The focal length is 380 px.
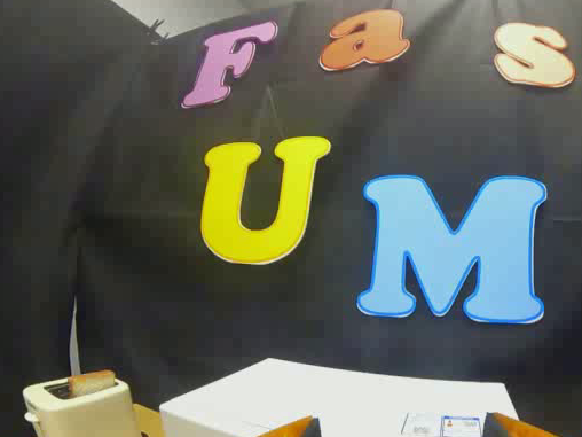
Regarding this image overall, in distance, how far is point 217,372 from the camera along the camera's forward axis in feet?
2.382

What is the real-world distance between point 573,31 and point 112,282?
4.341ft

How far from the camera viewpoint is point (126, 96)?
108.1cm

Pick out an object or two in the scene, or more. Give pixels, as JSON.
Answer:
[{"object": "cream toaster", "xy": [83, 420]}]

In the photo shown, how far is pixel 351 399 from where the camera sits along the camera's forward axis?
400 mm

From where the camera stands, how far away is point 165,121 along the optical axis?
98.8 centimetres

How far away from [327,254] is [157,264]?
42.4cm

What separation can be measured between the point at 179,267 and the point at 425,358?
56.3cm

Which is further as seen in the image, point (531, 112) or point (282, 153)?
point (282, 153)

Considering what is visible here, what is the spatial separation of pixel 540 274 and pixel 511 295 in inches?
2.51

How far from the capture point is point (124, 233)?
3.007 ft

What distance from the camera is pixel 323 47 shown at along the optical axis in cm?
85.8

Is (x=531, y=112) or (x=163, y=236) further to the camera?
(x=163, y=236)

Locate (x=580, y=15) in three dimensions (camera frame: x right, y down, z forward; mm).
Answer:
(628, -633, 596)

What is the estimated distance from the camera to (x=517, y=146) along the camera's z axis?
0.581 metres

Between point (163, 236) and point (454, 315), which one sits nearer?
point (454, 315)

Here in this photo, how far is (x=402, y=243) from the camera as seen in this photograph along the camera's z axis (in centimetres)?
62.1

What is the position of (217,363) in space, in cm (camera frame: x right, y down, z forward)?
(-17.2, 33.2, 73.0)
